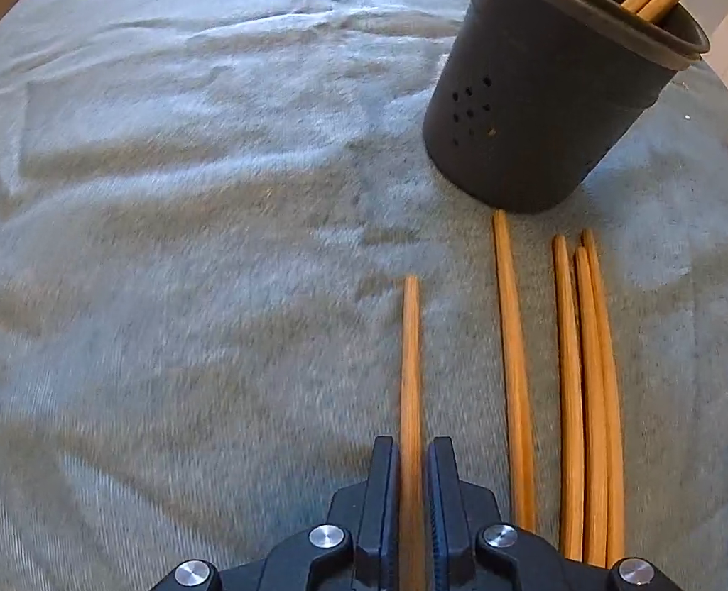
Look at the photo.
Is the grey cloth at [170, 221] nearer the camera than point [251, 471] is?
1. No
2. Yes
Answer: 1.
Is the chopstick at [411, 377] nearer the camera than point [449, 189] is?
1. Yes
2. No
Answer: 1.
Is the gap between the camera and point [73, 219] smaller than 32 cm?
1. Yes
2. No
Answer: 1.
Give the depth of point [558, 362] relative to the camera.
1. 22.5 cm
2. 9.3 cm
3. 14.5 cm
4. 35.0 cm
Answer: 3.
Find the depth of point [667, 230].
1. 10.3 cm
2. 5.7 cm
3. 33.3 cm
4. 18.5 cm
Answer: 4.
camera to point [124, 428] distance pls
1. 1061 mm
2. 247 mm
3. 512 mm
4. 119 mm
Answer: 4.
